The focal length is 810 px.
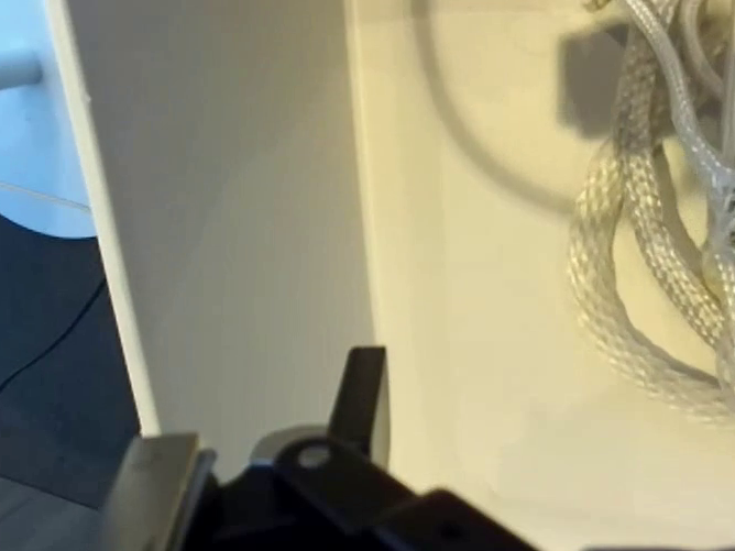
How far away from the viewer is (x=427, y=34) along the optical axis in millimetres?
318

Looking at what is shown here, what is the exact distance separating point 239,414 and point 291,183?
87 mm

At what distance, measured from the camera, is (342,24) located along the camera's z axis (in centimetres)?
32.8

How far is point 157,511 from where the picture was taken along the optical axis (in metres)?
0.10

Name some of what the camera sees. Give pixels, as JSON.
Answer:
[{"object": "ropes", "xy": [644, 365]}]

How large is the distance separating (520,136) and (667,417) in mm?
140

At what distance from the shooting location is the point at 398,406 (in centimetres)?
40.7

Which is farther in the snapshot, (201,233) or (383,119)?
(383,119)

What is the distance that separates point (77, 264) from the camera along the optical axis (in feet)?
4.82

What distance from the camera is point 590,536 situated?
38.7 centimetres

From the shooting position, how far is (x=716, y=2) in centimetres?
26.1

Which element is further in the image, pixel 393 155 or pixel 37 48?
pixel 37 48

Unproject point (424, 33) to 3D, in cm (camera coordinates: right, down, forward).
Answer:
(2.3, -9.5, 31.9)

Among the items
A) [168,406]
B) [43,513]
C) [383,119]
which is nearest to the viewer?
[168,406]

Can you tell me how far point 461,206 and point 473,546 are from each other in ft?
0.87

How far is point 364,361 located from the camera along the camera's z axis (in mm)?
150

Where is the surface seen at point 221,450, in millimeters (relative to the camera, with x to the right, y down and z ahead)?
(-50, 61, 290)

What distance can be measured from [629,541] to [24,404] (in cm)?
150.7
